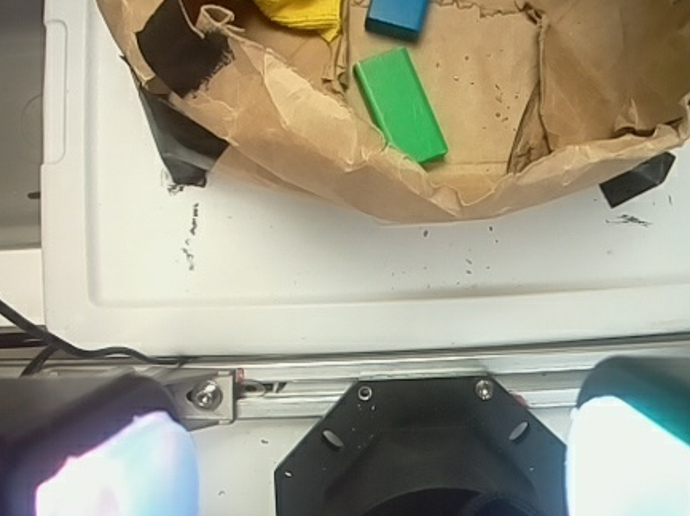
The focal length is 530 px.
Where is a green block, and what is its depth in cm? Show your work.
Location: (389, 80)
Opposite edges: (378, 56), (422, 163)
Size in pixels = √((422 − 378)² + (163 − 56)²) = 116 px
True size ≈ 6.0 cm
Depth = focal length × true size / size in pixels = 530 × 6.0 / 116 = 27.4 cm
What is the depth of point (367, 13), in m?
0.287
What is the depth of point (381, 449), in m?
0.240
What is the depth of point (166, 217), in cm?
28.4
